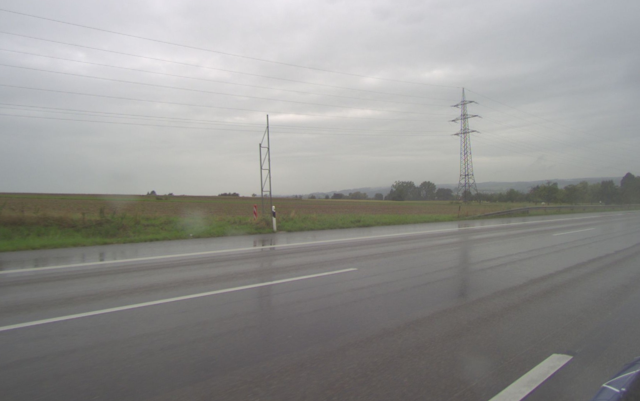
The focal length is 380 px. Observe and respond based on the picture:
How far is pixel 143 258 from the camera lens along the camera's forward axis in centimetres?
891

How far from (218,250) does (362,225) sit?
403 inches

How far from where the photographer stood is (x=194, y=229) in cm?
1476

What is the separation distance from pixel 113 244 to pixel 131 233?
2.92 m

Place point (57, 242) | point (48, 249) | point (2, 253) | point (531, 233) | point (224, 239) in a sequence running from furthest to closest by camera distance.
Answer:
point (531, 233) > point (224, 239) > point (57, 242) > point (48, 249) > point (2, 253)

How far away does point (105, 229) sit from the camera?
562 inches

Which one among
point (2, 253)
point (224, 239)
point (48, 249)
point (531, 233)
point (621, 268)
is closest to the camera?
point (621, 268)

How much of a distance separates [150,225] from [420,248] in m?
10.9

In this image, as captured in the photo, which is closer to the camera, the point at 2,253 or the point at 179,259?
the point at 179,259

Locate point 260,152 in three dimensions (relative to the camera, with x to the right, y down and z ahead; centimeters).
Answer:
(-274, -215, 1752)

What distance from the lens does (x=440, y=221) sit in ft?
78.6

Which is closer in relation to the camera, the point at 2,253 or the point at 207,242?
the point at 2,253

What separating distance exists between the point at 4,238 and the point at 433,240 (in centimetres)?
1376

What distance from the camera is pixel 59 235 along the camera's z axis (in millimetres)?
12645

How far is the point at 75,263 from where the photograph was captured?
27.1ft

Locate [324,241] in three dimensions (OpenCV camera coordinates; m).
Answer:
(0.15, 1.31, 12.86)

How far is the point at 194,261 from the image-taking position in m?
8.65

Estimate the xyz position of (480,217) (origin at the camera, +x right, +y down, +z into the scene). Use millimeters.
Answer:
(11481, 1135, 27722)

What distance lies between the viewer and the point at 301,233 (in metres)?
15.2

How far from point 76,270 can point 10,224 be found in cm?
775

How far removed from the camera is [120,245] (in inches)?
453

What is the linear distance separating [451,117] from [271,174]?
1630 cm

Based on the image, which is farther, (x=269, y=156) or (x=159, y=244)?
(x=269, y=156)
